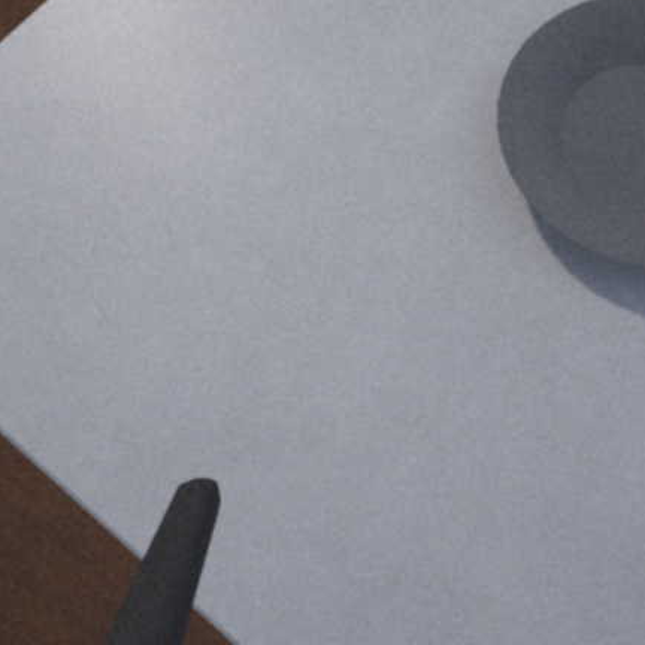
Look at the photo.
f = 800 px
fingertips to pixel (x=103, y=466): 25.4 cm
